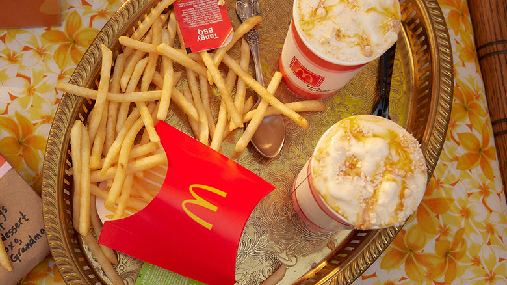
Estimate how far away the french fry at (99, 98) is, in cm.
44.9
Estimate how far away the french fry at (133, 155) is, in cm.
45.0
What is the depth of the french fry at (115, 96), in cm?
45.2
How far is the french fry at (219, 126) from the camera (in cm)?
45.8
